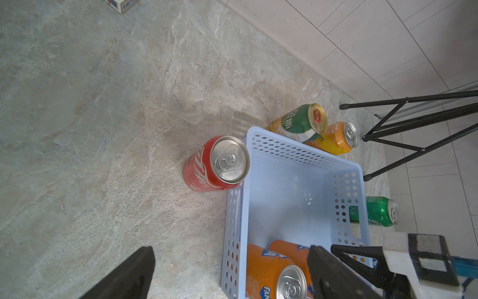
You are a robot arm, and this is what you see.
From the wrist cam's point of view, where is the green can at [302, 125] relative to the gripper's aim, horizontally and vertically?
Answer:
right by 12cm, then up by 0cm
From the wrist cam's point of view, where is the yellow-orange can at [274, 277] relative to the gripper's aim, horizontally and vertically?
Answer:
right by 5cm, then down by 12cm
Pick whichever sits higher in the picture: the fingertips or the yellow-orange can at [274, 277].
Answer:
the fingertips
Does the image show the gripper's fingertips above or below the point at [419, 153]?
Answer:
below
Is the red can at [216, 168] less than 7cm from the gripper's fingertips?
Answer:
no
